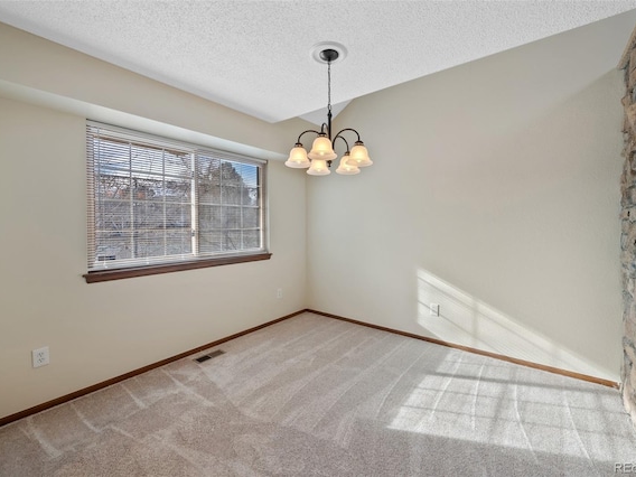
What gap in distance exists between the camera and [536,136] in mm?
2590

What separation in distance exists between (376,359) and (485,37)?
269 centimetres

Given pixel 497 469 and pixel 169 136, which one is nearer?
pixel 497 469

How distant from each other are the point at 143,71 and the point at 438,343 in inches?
147

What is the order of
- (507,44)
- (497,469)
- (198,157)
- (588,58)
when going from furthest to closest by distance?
(198,157) → (588,58) → (507,44) → (497,469)

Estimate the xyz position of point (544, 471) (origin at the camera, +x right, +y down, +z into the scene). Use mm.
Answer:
(1216, 1249, 1561)

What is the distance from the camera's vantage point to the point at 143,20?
1.75 meters

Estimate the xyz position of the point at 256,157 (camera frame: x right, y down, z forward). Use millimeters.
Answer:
(-746, -1005, 3736)

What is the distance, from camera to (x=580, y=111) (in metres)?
2.38

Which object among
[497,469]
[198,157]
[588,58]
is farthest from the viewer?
[198,157]

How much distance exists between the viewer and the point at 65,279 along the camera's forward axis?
2317 mm

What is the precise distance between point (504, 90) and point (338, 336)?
3035mm

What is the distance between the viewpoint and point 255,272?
3.73 meters

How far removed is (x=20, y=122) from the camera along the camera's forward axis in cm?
212

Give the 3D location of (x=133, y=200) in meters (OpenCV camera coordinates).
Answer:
(-1.63, -0.33, 2.72)

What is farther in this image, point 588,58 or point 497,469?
point 588,58

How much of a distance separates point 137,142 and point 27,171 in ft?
2.70

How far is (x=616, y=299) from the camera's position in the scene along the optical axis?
2.29m

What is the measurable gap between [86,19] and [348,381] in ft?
9.93

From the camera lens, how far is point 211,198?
334 centimetres

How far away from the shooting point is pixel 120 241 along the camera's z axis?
2652 millimetres

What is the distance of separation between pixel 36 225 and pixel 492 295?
12.5 feet

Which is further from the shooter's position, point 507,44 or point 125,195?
point 125,195
